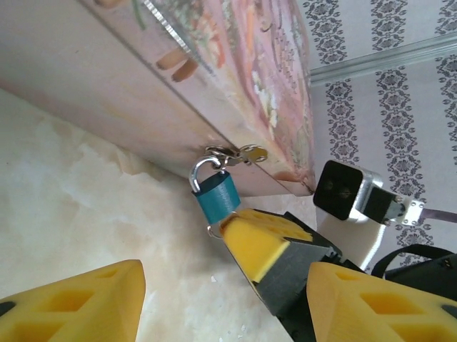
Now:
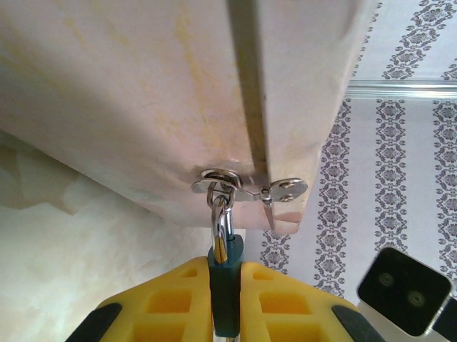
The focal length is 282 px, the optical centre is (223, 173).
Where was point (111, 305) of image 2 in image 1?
on the gripper
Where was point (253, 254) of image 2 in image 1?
hidden
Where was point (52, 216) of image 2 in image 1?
[149, 181]
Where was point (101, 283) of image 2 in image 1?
[186, 231]
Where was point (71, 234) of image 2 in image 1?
[162, 194]
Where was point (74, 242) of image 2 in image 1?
[165, 199]
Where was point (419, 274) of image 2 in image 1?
moved
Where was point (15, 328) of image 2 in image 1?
[141, 244]
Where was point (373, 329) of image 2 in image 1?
on the gripper
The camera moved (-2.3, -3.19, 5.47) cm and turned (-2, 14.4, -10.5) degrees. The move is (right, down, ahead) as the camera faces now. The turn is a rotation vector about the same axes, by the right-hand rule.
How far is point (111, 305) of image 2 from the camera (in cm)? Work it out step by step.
Match in image 1: it moves with the camera, so can't triangulate
Estimated depth ≈ 6.4 cm
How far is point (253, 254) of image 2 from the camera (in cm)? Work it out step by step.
Match in image 1: hidden, so can't triangulate
Estimated depth ≈ 71.3 cm
